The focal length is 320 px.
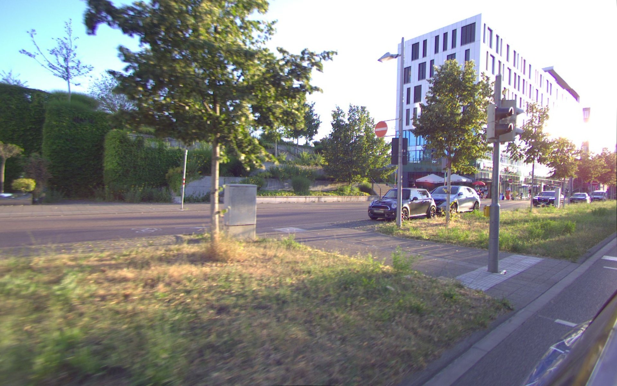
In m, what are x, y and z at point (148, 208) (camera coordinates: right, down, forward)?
(-7.17, 0.86, 14.66)

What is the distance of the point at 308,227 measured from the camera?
11.2 metres

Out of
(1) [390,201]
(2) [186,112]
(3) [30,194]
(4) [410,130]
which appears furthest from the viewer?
(3) [30,194]

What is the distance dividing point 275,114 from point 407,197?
33.5ft

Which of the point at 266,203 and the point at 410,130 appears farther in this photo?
the point at 266,203

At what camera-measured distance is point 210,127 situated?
19.1ft

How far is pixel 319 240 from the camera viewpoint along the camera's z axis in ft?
28.9

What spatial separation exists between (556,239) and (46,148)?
2563 cm

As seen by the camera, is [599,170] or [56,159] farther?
[599,170]

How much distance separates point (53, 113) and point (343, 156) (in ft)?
63.8

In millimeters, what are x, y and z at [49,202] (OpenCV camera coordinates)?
(-13440, 668, 16854)

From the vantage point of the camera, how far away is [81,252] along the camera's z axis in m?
6.25

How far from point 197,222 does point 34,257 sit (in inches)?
254

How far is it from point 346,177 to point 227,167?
10.0m

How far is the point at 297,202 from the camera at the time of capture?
21.7 metres

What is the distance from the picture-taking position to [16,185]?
14.2 metres

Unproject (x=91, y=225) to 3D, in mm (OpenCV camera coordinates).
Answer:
(-6713, 1085, 10075)

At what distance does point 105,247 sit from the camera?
6.86 meters

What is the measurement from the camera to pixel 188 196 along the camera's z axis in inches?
765

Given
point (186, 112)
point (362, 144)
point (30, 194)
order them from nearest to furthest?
point (186, 112), point (30, 194), point (362, 144)

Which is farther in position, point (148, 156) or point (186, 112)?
point (148, 156)

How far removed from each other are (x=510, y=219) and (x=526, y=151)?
792 cm

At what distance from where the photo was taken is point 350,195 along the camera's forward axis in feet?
85.4
